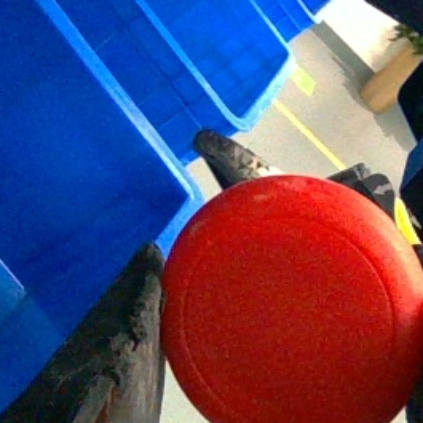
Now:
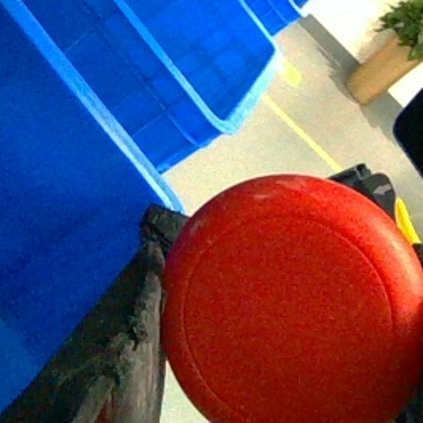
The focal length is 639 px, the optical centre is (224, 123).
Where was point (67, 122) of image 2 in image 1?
[98, 113]
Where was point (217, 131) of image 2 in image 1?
[234, 128]
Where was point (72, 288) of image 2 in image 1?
[99, 268]
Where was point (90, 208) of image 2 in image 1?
[117, 193]
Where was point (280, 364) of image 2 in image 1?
moved
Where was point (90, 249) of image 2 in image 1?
[116, 232]
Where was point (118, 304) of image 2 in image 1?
on the gripper
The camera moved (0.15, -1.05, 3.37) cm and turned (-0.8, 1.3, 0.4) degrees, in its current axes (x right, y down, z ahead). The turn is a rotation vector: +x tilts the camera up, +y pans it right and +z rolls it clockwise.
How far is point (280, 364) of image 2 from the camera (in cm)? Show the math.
In image 1: it moved, so can't triangulate
Estimated depth ~ 8.3 cm
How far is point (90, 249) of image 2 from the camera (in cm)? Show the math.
In image 1: (116, 232)
Lens distortion: small
With the camera's turn undone = (116, 232) rotated by (0.8, -1.3, -0.4) degrees = (102, 224)
Disparity in y = 224 - 249 = -25 px
Pixels from centre = 224 - 123 = 101 px
Depth = (focal length * move down - pixels from centre * move ahead) / disparity = (639 * (-1.05) - 101 * 3.37) / (-25) = (-670.95 - 340.37) / (-25) = -1011.32 / (-25) = 40.5 cm
